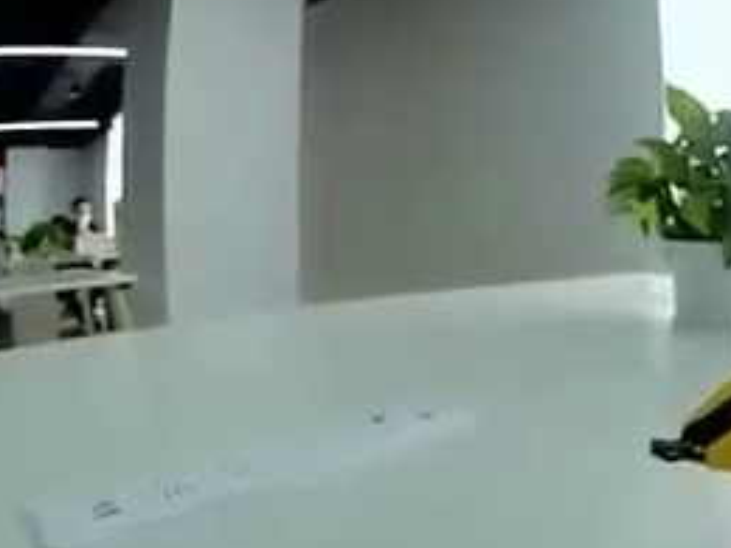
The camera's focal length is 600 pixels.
Q: What's the camera depth reading for the spot at (417, 265)? Answer in a sentence.
A: From where the picture was taken, the spot at (417, 265) is about 10.9 ft away.
Q: Tell me which of the spot at (125, 400) and the spot at (645, 254) is more distant from the lens. Answer in a sentence.
A: Between the spot at (645, 254) and the spot at (125, 400), the one that lies farther from the camera is the spot at (645, 254).
Q: What is the distance between the camera and the spot at (490, 321)? Answer in a sentence.
A: The distance between the lens and the spot at (490, 321) is 2.6 ft.
Q: Is it the spot at (645, 54) or the spot at (9, 127) that's closer to the camera? Answer in a sentence.
A: Of the two, the spot at (645, 54) and the spot at (9, 127), the one nearest the camera is the spot at (645, 54).
Q: How far does the spot at (288, 251) lie from the point of view of this shot? Answer in a sentence.
A: From the lens, the spot at (288, 251) is about 10.7 ft away.
